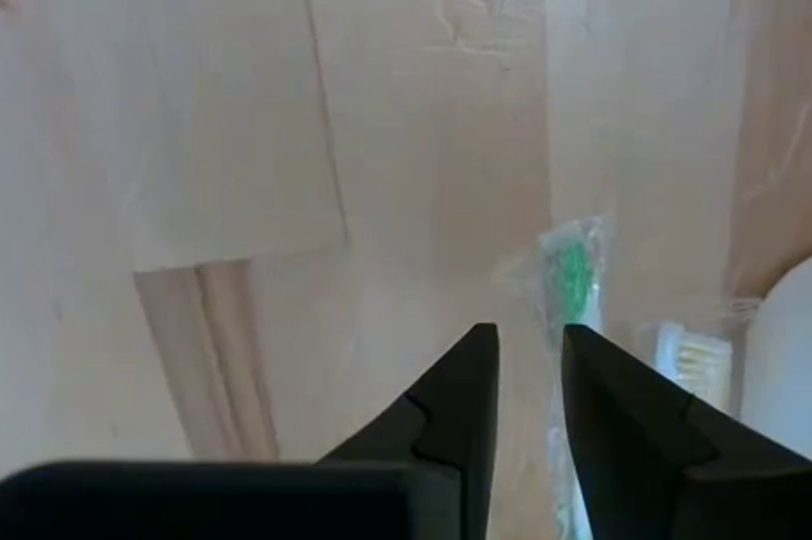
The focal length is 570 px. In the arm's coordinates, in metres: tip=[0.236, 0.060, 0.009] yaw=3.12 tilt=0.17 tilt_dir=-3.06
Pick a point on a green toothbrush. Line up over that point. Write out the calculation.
Green toothbrush: at (571, 276)
Spot straight below the gripper: (505, 295)
Error right in the picture ≈ 0.015 m
Error up in the picture ≈ 0.003 m
Picture right, in the arm's axes = (cos(yaw), sin(yaw)) = (cos(3.12), sin(3.12)) = (-1.000, 0.022)
Picture up, in the arm's axes = (-sin(yaw), cos(yaw)) = (-0.022, -1.000)
Move = error right * picture right + error up * picture up = 0.015 * (-1.000, 0.022) + 0.003 * (-0.022, -1.000) = (-0.015, -0.003) m
Target = tip + move = (0.236, 0.060) + (-0.015, -0.003) = (0.221, 0.057) m
Length of the move = sqrt((-0.015)^2 + (-0.003)^2) = 0.015 m
Lined up before moving (within 0.02 m)? 0.015 < 0.02, so yes
